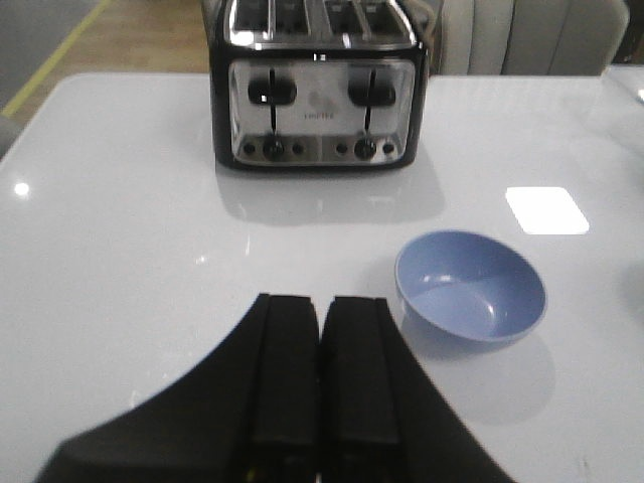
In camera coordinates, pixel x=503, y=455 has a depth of 0.39m.
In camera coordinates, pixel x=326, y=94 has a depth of 0.57m.
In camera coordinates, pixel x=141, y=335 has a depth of 0.45m.
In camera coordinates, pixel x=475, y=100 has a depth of 0.83m.
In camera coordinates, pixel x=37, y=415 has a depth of 0.39m.
